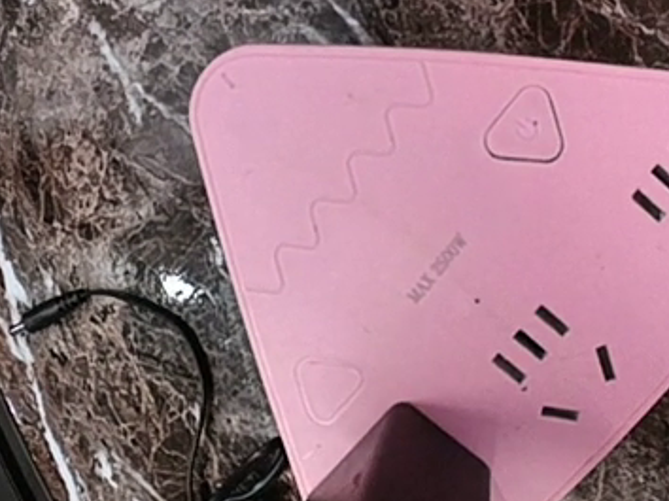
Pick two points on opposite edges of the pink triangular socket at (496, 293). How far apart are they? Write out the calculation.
Real size ≈ 7.8 cm
Edge pixels: (481, 458), (518, 57)
Size in the image = √((518 - 481)² + (458 - 57)²) = 403 px
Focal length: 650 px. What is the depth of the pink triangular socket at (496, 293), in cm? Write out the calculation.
Distance = focal length × real size / size in the image = 650 × 7.8 / 403 = 12.6 cm
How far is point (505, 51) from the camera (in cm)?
16.1
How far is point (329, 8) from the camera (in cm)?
17.6
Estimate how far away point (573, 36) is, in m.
0.155
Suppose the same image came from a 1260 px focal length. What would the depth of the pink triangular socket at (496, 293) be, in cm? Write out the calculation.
Distance = focal length × real size / size in the image = 1260 × 7.8 / 403 = 24.4 cm
